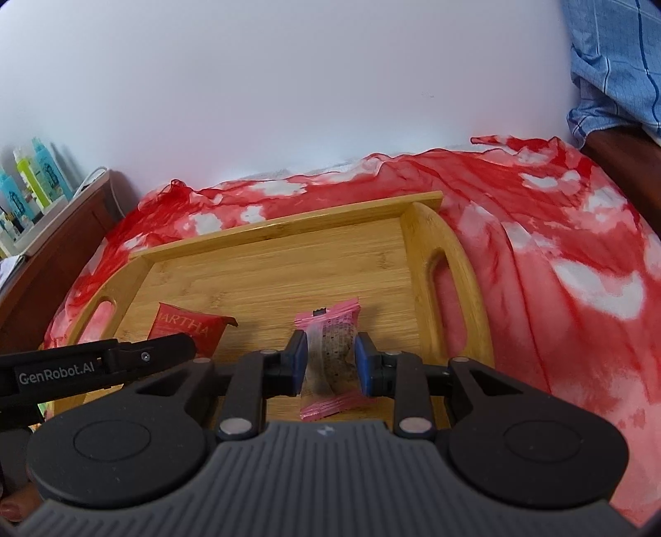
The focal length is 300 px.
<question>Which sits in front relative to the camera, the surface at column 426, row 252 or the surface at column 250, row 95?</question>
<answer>the surface at column 426, row 252</answer>
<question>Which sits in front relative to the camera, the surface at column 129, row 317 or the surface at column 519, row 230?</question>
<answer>the surface at column 519, row 230</answer>
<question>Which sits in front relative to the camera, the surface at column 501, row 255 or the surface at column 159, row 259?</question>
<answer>the surface at column 501, row 255</answer>
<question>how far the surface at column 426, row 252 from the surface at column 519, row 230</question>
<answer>90mm</answer>
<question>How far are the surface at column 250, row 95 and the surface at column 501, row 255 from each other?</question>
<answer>462mm</answer>
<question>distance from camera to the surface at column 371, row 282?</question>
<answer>231mm</answer>
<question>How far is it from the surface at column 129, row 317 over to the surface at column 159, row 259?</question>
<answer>88mm</answer>
